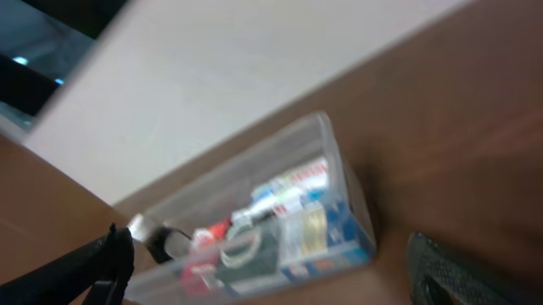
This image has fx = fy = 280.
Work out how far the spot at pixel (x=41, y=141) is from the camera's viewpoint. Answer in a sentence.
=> The spot at pixel (x=41, y=141) sits about 92 cm away.
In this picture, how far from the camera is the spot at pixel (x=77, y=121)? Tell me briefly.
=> About 82 cm from the camera.
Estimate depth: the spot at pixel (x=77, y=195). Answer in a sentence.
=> The depth is 97 cm.
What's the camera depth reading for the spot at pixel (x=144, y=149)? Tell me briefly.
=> 85 cm, roughly.
